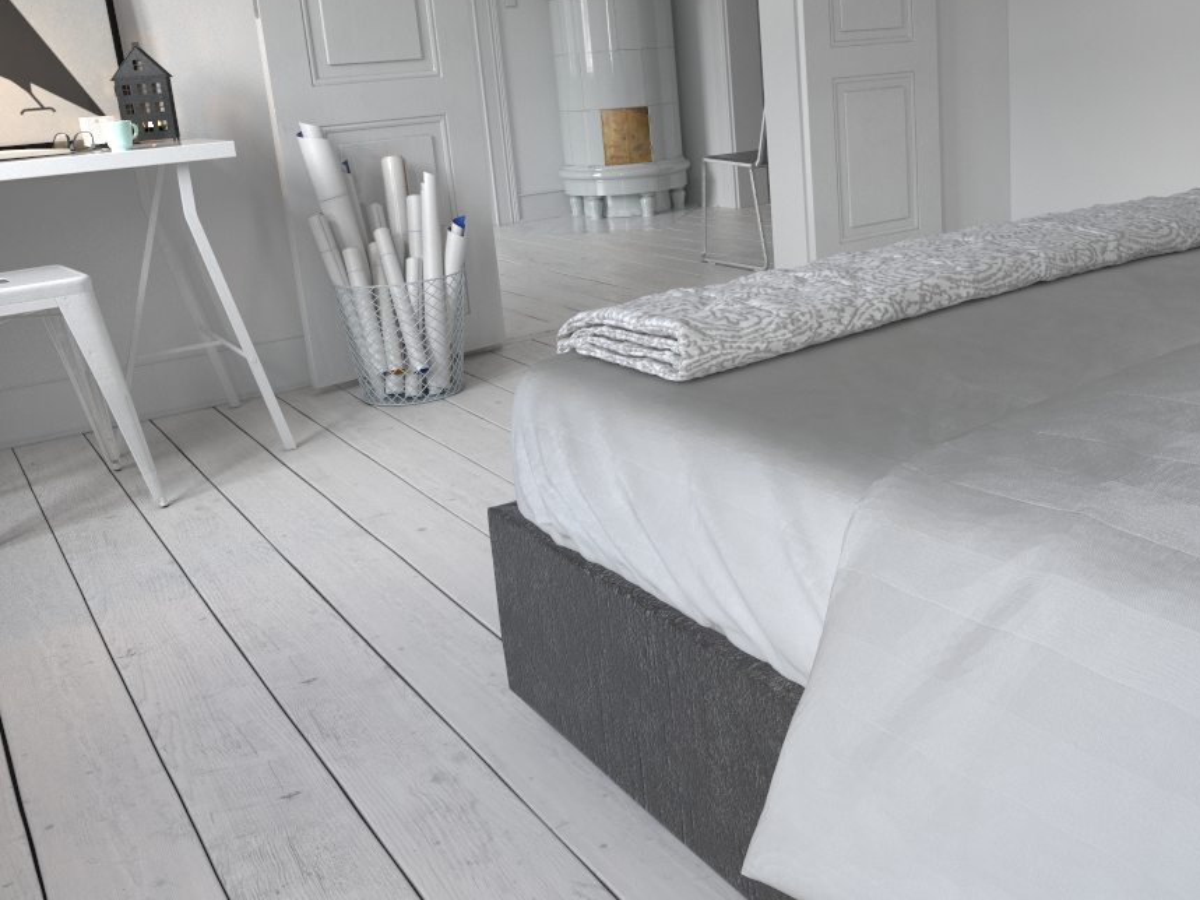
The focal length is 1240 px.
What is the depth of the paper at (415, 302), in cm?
356.6
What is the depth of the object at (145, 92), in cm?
315.9
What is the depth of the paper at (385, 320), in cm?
352.4
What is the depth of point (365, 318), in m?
3.45
